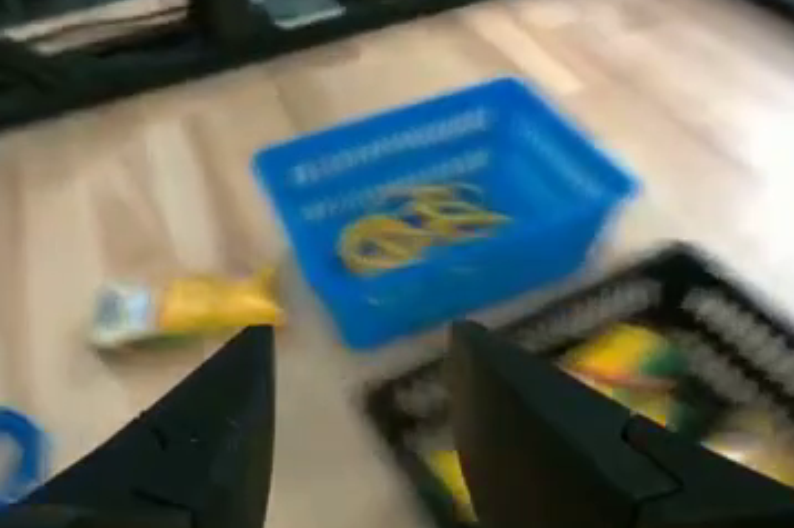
[request] If a crop mistakenly cut the yellow packet @ (200, 305) out of the photo, which half was kept, right or left?
[reply] Right
[request] Sweeping your eyes across from the right edge, would the yellow packet @ (200, 305) be seen after or before the midpoint?
[reply] After
